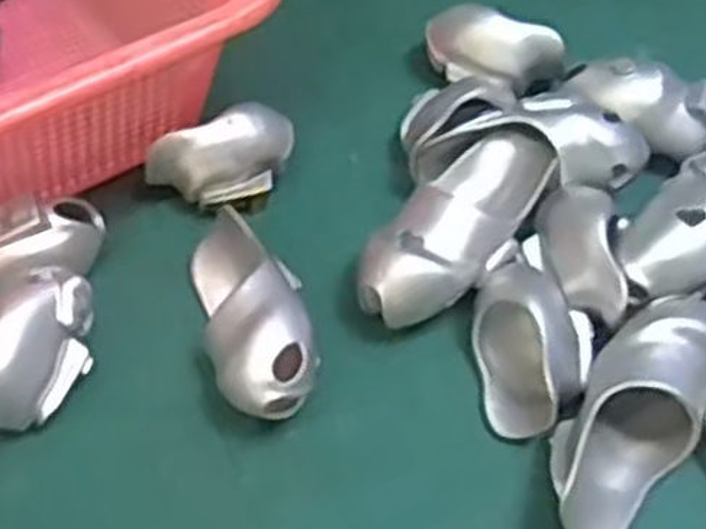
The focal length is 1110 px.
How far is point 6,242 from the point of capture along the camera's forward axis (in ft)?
1.24

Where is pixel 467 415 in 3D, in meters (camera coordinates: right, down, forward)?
(0.038, 0.050, 0.376)

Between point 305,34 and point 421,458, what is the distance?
0.704 ft

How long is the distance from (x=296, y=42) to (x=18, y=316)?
0.649 feet

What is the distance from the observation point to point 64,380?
0.37 meters

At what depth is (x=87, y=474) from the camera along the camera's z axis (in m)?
0.36

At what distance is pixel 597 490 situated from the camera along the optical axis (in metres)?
0.35

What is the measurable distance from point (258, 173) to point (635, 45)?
18.8cm

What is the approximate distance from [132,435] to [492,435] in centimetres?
11.9

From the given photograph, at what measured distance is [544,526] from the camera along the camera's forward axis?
0.35 metres

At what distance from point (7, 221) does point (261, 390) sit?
0.358ft

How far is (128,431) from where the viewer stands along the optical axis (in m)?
0.37

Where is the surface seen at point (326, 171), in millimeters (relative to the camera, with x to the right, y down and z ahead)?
(-11, -38, 446)

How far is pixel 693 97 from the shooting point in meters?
0.43

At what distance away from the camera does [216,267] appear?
1.320 feet

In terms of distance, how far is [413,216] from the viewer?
0.39 metres

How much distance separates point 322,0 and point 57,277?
0.674 feet

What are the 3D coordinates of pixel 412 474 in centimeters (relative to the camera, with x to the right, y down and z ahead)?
(1.9, 6.8, 36.3)
